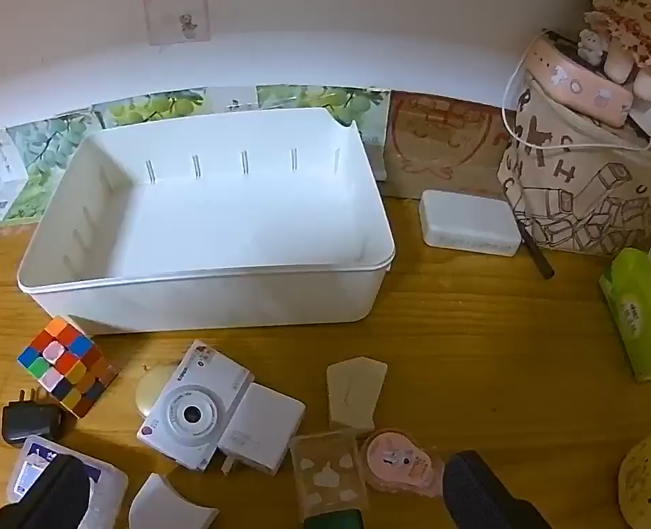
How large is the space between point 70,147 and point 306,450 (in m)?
0.513

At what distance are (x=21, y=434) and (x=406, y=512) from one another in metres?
0.334

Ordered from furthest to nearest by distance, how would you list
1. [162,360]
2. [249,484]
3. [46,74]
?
[46,74] → [162,360] → [249,484]

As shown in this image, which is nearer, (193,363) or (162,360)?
(193,363)

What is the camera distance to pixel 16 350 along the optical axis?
35.4 centimetres

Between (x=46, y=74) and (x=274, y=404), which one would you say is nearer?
(x=274, y=404)

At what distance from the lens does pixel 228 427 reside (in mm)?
295

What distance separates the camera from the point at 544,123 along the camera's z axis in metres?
0.400

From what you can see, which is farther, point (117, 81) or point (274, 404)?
point (117, 81)

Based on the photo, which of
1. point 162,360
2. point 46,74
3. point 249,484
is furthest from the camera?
point 46,74

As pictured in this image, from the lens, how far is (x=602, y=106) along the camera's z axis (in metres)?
0.357

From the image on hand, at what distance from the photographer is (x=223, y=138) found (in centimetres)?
48.5

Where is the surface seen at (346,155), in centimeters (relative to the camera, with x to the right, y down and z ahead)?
(2.6, -12.7, 48.9)

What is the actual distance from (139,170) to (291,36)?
0.249 metres

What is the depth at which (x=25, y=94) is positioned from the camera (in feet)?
1.438

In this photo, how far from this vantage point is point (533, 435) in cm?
33.7

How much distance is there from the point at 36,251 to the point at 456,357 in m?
0.399

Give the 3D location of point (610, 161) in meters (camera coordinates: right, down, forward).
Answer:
(0.305, -0.120, 0.374)

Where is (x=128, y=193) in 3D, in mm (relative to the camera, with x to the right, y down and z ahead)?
(-246, -98, 500)

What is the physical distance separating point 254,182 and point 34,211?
0.307 metres

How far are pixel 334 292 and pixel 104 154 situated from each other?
33.9cm

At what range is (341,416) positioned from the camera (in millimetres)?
318

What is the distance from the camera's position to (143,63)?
0.440 meters
